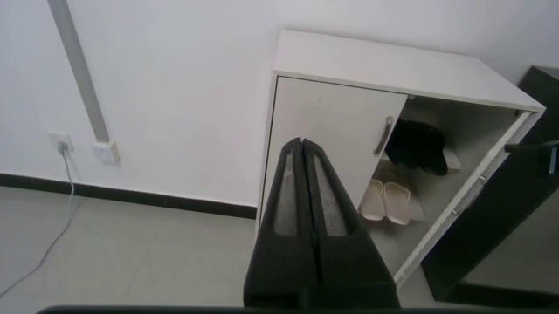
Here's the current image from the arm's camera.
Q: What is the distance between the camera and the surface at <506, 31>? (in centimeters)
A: 66.0 cm
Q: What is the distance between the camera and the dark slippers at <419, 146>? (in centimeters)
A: 68.3 cm
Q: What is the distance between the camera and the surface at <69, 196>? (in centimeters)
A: 109.4 cm
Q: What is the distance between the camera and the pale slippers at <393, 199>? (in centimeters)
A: 82.2 cm
